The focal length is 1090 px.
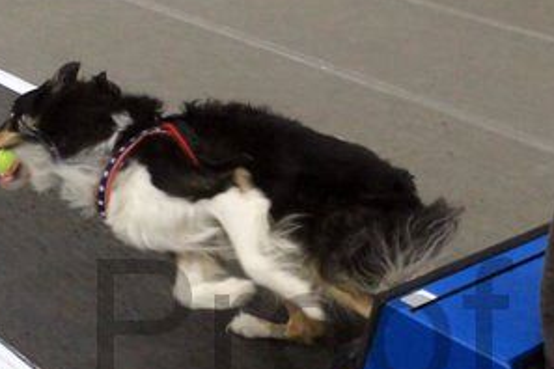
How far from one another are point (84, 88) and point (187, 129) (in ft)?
1.35

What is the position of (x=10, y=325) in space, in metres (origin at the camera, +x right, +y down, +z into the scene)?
(-0.83, 0.44, 3.41)

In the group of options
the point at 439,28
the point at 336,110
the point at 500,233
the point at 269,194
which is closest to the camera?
the point at 269,194

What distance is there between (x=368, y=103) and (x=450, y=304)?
278cm

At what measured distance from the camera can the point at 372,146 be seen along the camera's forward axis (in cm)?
461

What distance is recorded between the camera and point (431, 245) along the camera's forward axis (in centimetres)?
297

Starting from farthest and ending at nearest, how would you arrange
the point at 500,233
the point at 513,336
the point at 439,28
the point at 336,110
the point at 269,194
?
the point at 439,28
the point at 336,110
the point at 500,233
the point at 269,194
the point at 513,336

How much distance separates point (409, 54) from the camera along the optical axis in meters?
5.68

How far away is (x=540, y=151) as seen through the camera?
4.55m

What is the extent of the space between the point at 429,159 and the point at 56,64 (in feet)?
6.86

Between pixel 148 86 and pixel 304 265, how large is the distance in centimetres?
249

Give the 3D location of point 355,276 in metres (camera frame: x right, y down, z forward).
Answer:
(0.21, 0.25, 2.94)

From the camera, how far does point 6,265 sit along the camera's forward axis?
3.74 meters

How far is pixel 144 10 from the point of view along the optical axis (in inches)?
250

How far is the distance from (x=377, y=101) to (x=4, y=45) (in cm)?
206

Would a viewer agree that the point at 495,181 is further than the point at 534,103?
No

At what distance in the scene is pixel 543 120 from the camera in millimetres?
4864

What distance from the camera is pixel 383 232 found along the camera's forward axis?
2896 millimetres

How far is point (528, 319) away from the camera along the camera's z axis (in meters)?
2.29

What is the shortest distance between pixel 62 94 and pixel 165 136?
0.41 m

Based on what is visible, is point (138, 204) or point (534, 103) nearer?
point (138, 204)

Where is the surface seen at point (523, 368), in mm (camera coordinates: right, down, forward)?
(492, 367, 2155)

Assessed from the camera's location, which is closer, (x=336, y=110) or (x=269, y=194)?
(x=269, y=194)
